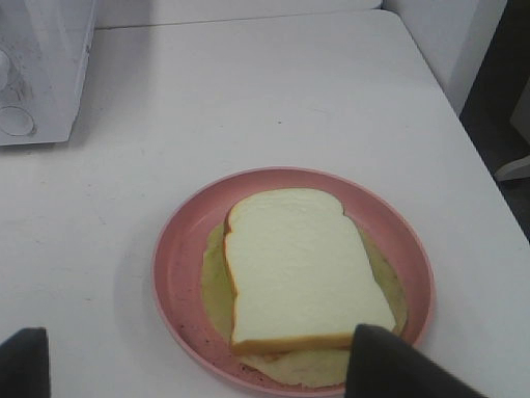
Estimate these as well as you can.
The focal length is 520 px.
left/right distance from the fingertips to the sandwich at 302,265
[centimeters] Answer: Right: 8.0 centimeters
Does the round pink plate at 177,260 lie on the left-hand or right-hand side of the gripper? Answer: Left
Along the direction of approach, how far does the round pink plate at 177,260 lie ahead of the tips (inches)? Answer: About 11.5 inches
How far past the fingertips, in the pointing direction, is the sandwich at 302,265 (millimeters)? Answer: About 236 millimeters
